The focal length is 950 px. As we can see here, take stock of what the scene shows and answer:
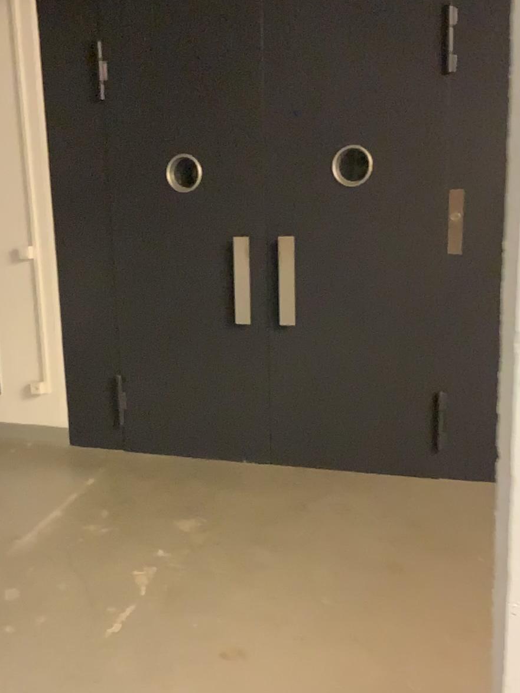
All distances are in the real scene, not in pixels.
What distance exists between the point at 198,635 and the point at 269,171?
2.45 metres

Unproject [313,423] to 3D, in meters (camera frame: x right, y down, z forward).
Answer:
(0.28, 0.40, 4.96)

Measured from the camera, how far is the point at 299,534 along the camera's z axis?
4108 millimetres

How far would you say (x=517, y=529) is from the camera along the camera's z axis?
746 mm

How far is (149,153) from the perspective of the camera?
4.97 m

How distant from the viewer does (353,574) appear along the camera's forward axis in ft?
12.1

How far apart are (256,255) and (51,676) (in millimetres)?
2552

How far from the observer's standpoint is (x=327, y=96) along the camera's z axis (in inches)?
181

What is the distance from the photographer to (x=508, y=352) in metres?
0.74

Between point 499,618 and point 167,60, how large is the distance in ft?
14.5

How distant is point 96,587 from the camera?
3.58 meters

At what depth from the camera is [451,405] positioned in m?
4.72

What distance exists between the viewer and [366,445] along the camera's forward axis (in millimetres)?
4888

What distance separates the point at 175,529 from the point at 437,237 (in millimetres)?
1848

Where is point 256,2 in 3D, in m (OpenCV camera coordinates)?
(-0.02, -1.66, 4.64)

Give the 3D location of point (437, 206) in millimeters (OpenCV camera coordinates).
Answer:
(834, -658, 4570)
